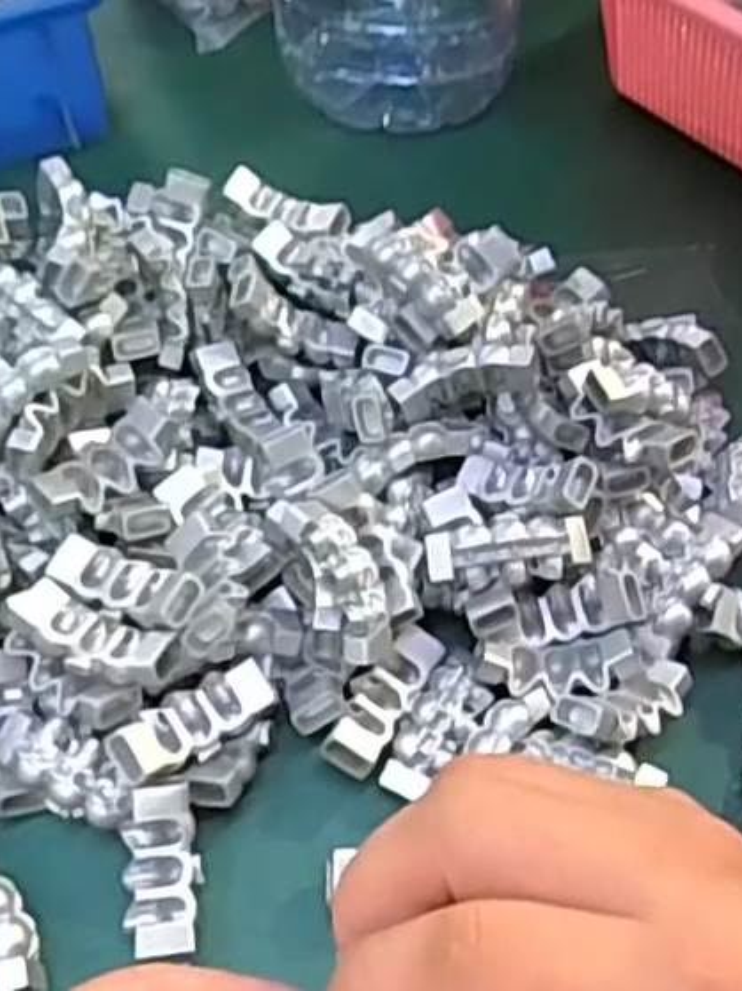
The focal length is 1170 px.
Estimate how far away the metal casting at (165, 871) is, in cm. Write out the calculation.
Edge pixels: (158, 785), (164, 959)
Actual size: about 4.6 cm
Size in pixels = sqrt((164 - 158)^2 + (959 - 785)^2) = 174 px
Depth = focal length * actual size / size in pixels = 1170 * 4.6 / 174 = 30.9 cm
